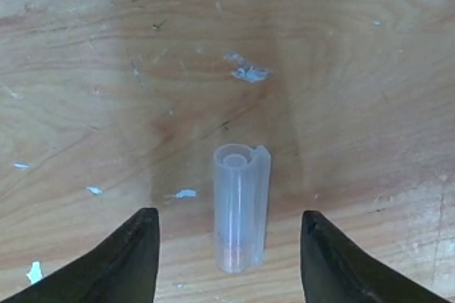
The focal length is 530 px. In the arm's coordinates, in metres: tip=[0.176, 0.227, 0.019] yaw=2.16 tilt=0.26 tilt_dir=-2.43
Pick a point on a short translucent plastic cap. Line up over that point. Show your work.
Short translucent plastic cap: at (242, 169)
Spot straight below the gripper: (212, 210)
Gap right in the image ≈ 0.008 m
Gap up in the image ≈ 0.017 m
Image right, in the arm's axes = (cos(yaw), sin(yaw)) = (cos(2.16), sin(2.16)) = (-0.556, 0.831)
Image up, in the arm's axes = (-sin(yaw), cos(yaw)) = (-0.831, -0.556)
Move = gap right × image right + gap up × image up = 0.008 × (-0.556, 0.831) + 0.017 × (-0.831, -0.556) = (-0.019, -0.003) m
Target = tip + move = (0.176, 0.227) + (-0.019, -0.003) = (0.157, 0.224) m
Length of the move = √((-0.019)² + (-0.003)²) = 0.019 m
Already lined up (within 0.02 m)? 0.019 < 0.02, so yes
